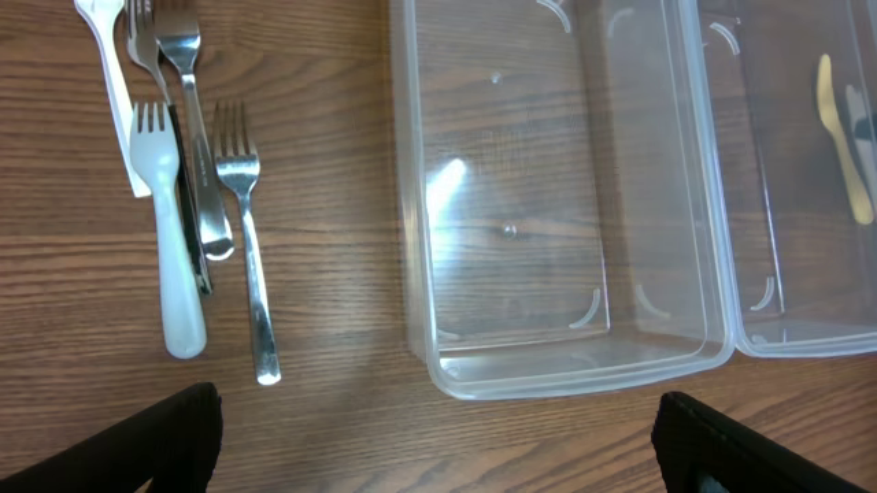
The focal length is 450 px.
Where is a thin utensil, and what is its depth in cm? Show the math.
Position in the image: (154, 141)
Edges: (146, 104), (186, 358)
Apparent span = √((186 - 146)² + (358 - 104)²) = 257 px
Physical span ≈ 15.8 cm
Distance = focal length · physical span / apparent span = 450 · 15.8 / 257 = 27.7 cm
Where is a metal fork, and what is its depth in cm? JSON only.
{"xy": [141, 41], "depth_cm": 27.5}
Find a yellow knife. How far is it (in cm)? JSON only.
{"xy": [826, 89], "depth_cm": 45.6}
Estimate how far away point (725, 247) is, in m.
0.26
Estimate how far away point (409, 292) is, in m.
0.31
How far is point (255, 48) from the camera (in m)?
0.30
